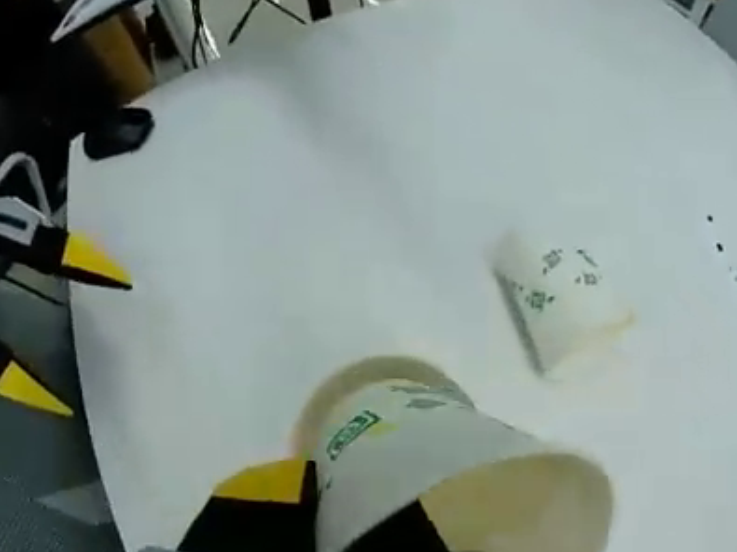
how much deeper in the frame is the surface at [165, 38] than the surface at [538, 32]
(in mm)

Depth difference is 1114 mm.

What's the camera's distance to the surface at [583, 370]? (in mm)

Maybe 251 mm.

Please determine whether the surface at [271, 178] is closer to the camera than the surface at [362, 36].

Yes

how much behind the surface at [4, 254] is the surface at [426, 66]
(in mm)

236 mm, approximately.

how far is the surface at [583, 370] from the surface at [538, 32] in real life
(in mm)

I get 442 mm.

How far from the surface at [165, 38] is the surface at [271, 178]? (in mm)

About 1905 mm.

